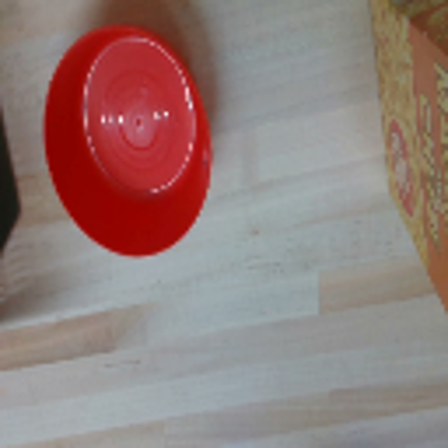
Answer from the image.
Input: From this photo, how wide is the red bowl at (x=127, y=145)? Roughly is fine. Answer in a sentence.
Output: The estimated width of the red bowl at (x=127, y=145) is 5 in.
